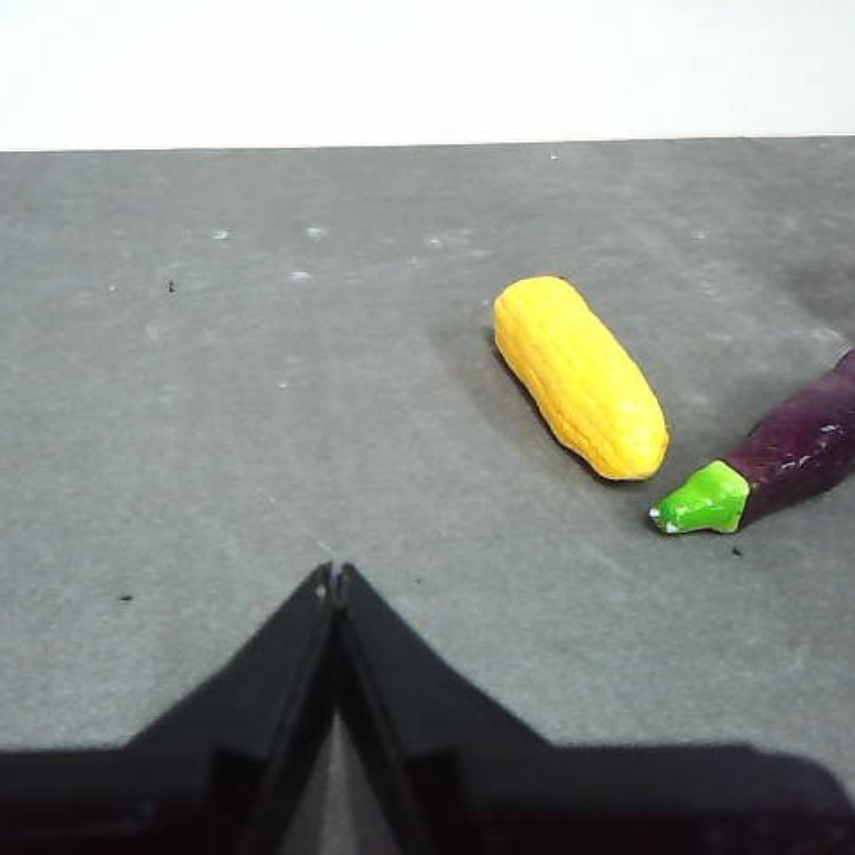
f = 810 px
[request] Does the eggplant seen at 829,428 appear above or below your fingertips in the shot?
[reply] Above
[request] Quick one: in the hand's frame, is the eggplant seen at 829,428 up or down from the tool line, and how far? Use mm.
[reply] 37 mm down
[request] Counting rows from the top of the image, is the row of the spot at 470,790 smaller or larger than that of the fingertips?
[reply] Larger
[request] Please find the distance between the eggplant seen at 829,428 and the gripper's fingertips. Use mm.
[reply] Around 261 mm
